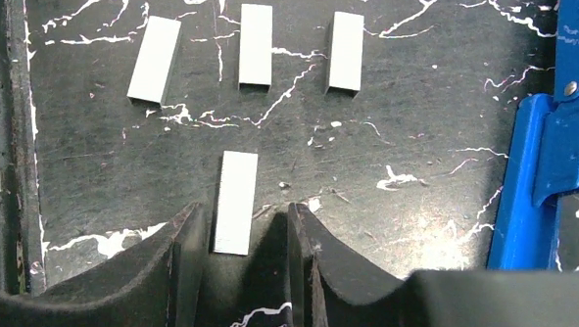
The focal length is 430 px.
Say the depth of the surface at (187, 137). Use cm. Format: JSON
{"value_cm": 15.9}

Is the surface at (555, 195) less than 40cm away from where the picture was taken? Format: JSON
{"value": true}

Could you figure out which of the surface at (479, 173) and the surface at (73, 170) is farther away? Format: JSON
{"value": "surface at (479, 173)"}

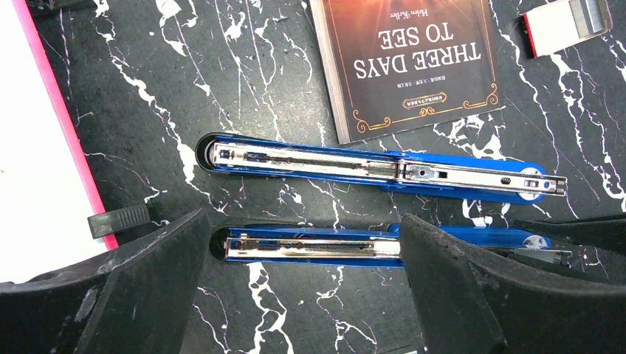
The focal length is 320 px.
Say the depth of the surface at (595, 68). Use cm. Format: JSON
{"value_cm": 28.6}

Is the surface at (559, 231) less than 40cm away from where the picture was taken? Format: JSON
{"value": true}

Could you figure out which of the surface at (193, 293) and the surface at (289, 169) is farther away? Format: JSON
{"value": "surface at (289, 169)"}

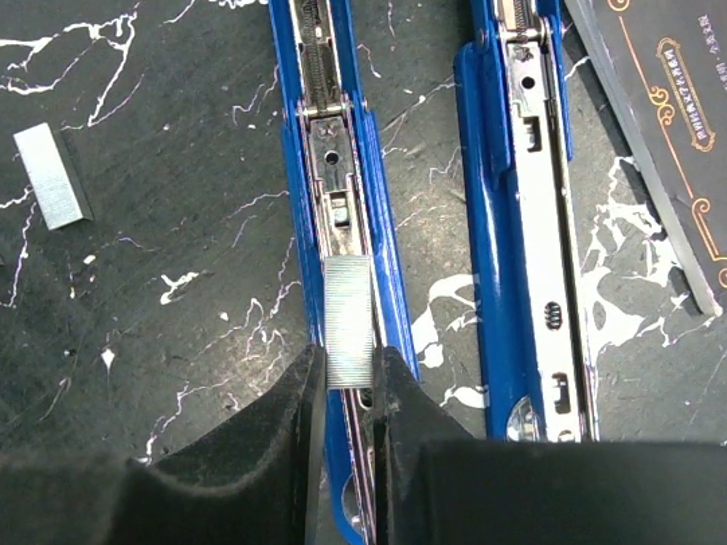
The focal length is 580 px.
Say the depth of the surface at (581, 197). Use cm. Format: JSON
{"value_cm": 20.1}

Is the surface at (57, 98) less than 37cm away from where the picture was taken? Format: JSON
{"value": true}

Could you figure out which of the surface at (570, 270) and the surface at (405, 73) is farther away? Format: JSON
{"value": "surface at (405, 73)"}

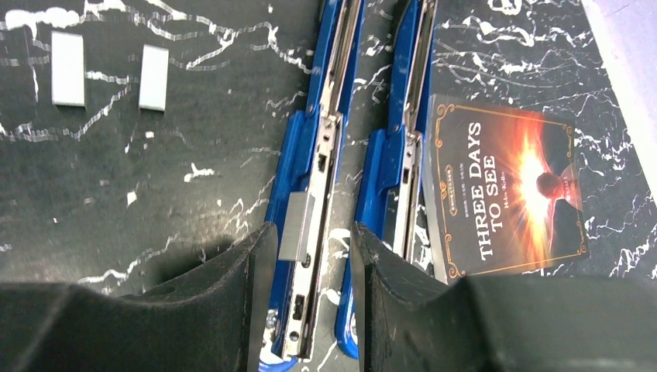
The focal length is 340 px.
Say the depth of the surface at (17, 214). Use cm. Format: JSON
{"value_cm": 14.5}

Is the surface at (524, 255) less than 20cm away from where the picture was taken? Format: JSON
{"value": false}

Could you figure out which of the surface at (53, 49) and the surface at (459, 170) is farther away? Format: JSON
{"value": "surface at (459, 170)"}

